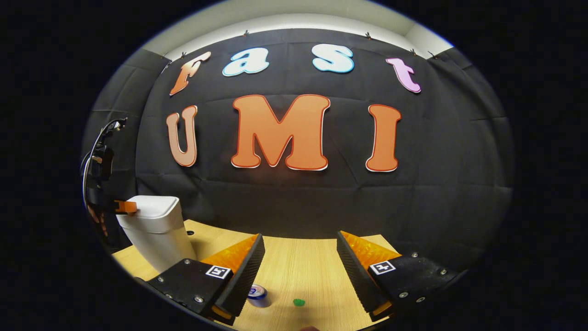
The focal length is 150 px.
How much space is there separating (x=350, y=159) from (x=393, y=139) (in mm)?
218

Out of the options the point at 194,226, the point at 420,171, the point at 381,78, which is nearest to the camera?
the point at 381,78

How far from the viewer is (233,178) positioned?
0.563m

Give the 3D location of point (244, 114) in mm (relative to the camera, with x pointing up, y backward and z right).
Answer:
(237, -499, -191)

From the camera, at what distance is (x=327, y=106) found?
1.553 ft

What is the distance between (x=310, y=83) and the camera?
1.535ft

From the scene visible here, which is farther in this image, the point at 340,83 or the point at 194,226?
the point at 194,226

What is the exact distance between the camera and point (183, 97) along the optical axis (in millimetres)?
506

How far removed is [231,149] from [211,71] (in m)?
0.498

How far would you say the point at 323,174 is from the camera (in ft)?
1.742

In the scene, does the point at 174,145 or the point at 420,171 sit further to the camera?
the point at 174,145

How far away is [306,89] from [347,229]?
686mm

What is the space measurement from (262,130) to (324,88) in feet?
0.975

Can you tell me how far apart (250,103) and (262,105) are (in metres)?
0.051

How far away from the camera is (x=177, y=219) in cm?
30.9

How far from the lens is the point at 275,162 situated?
530mm

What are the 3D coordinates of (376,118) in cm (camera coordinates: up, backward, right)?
(22.4, -47.0, 31.6)

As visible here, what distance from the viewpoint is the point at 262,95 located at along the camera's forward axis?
48.6 centimetres

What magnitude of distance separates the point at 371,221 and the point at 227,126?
78.1cm

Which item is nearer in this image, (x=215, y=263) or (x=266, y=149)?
(x=215, y=263)

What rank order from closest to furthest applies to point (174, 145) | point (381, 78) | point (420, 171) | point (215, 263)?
1. point (215, 263)
2. point (381, 78)
3. point (420, 171)
4. point (174, 145)

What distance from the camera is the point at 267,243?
0.568 metres

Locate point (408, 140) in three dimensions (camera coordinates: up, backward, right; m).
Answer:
(0.139, -0.474, 0.486)
